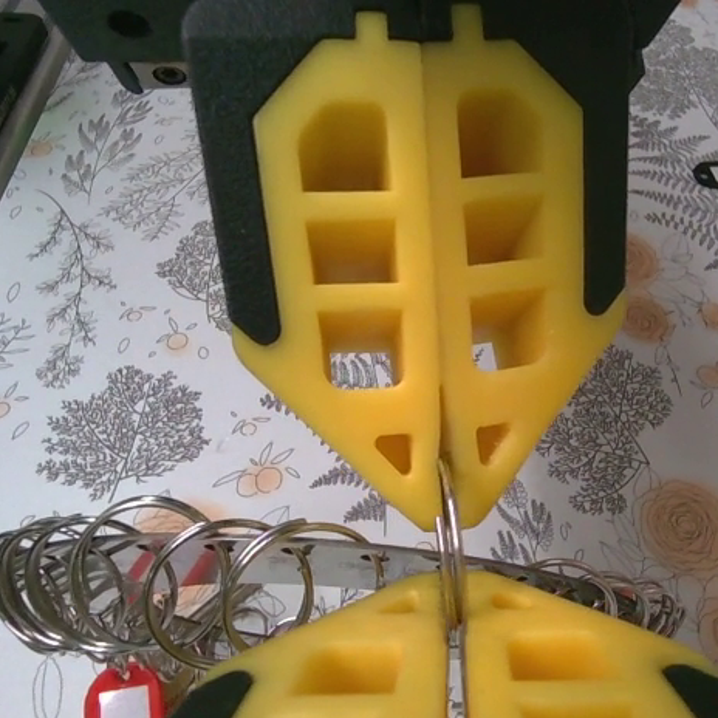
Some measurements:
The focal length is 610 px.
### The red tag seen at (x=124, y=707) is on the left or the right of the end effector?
Left

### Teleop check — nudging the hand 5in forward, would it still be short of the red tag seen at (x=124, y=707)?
Nope

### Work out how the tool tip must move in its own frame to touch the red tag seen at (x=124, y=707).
Left by 3.9in, then down by 3.8in, then forward by 2.0in

